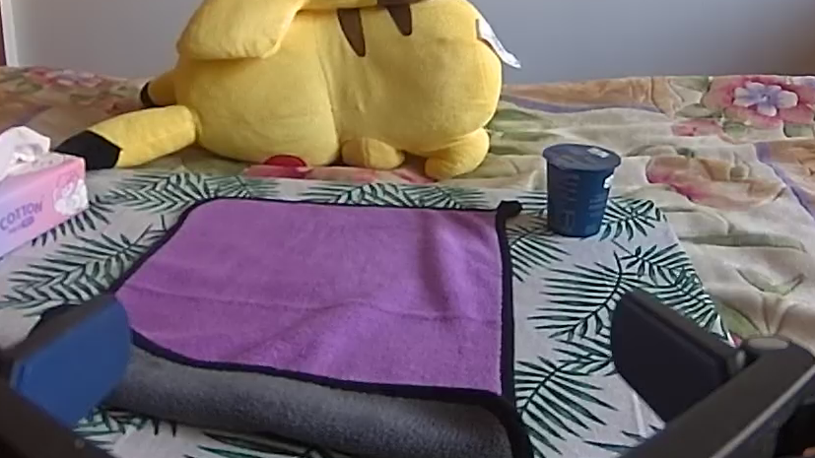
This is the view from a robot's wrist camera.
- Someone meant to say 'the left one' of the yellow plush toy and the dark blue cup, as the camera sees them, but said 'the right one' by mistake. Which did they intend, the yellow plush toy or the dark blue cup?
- the yellow plush toy
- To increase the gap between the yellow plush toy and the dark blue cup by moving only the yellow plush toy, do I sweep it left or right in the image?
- left
